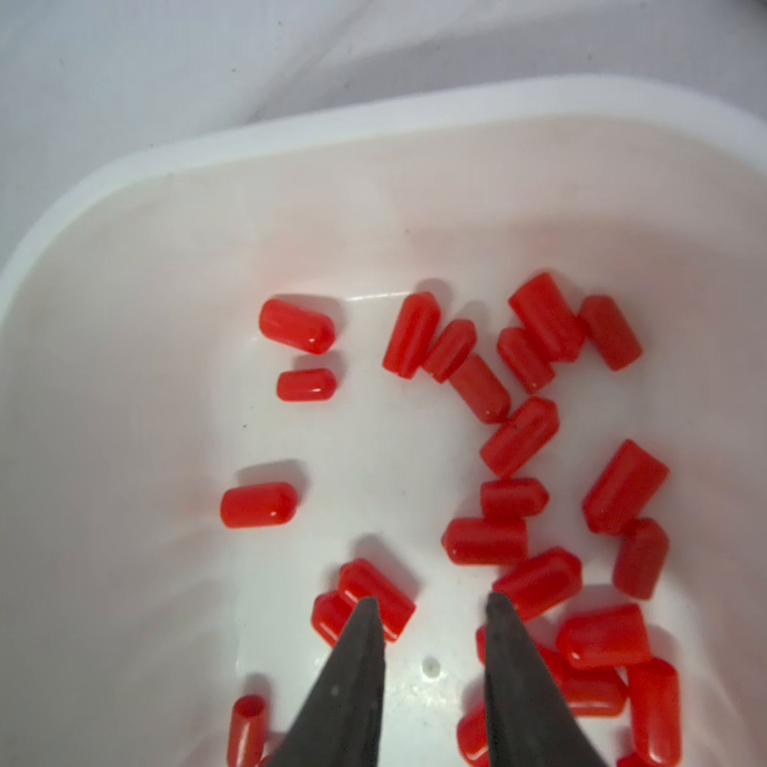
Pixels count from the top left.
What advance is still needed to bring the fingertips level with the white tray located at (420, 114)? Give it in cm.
roughly 1.8 centimeters
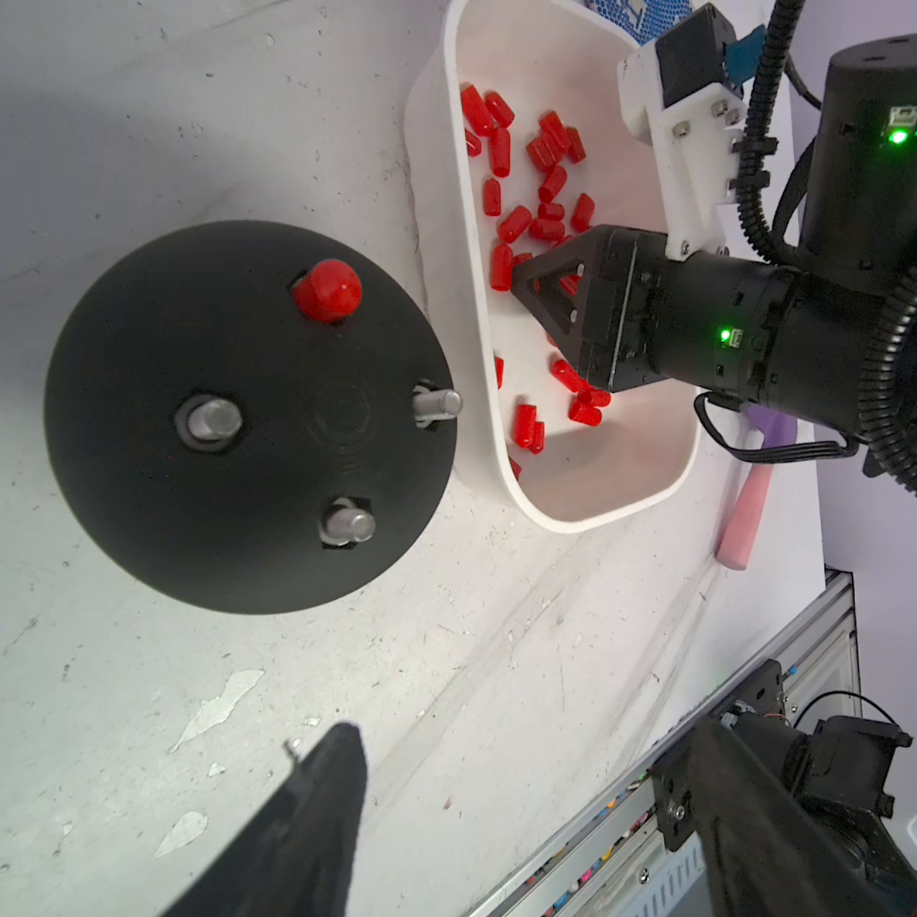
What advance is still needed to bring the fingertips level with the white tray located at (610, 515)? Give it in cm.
roughly 17.4 centimeters
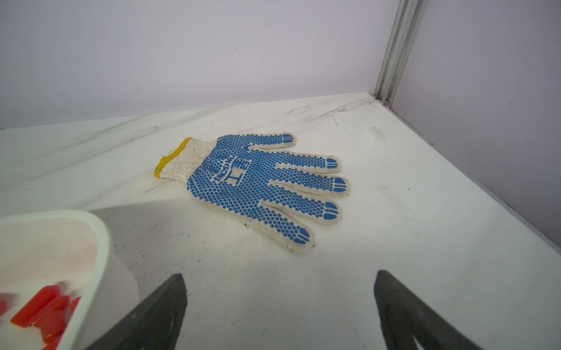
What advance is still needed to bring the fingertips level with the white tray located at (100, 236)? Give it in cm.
roughly 1.9 centimeters
